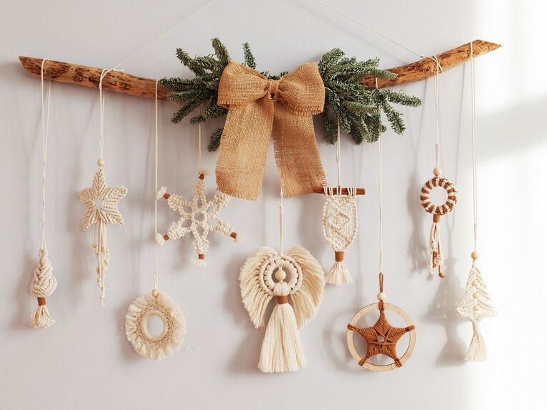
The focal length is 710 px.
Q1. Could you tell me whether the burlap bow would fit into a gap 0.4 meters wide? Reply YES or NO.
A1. YES

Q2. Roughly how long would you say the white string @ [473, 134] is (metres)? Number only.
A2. 0.313

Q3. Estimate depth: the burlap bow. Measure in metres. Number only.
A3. 0.941

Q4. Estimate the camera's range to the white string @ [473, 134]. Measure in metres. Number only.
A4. 1.054

